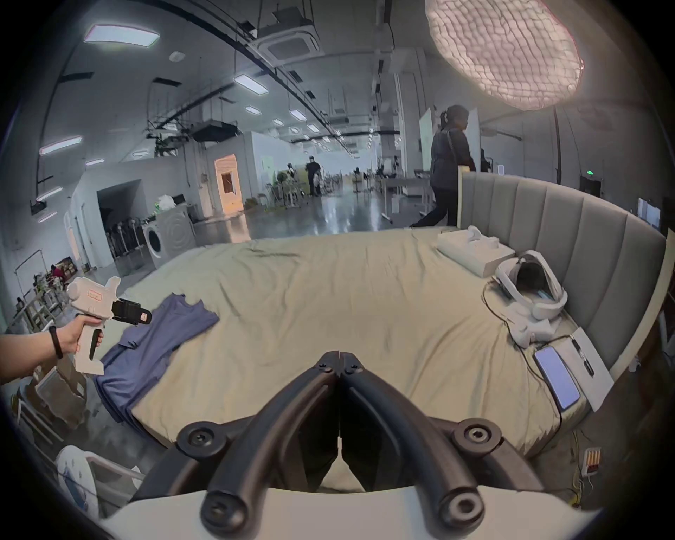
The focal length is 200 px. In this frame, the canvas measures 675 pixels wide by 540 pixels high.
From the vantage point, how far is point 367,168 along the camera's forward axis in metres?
6.696

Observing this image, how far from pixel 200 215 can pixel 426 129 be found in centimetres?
778.6

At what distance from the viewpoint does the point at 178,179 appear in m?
5.509

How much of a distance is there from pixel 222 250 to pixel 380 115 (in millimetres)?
7484

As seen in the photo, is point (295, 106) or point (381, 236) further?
point (295, 106)

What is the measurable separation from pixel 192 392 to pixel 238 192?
7.993m

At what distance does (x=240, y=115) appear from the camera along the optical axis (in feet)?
17.787

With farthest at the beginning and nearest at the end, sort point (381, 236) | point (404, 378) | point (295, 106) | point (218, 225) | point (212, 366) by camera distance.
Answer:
point (295, 106)
point (218, 225)
point (381, 236)
point (212, 366)
point (404, 378)

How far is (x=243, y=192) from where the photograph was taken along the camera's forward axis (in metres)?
6.634

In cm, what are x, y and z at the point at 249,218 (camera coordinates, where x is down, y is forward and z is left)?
(-142.7, 510.4, 244.4)

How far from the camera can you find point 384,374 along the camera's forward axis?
33.5 cm

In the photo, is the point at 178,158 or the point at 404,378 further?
the point at 178,158

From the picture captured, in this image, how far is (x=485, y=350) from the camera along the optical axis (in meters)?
0.333

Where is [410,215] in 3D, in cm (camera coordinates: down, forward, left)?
(-103.7, 356.1, -138.2)

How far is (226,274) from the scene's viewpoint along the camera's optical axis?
30.97 inches

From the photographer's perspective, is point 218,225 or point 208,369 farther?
point 218,225

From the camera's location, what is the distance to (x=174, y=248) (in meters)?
2.168

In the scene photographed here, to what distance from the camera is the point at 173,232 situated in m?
2.121

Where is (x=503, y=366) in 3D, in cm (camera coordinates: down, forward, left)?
(19.7, 28.6, -34.0)

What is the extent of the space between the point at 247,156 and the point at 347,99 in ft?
14.292

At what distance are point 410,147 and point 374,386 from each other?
250.78 inches

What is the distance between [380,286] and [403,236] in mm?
515

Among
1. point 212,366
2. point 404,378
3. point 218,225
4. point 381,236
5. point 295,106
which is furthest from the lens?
point 295,106
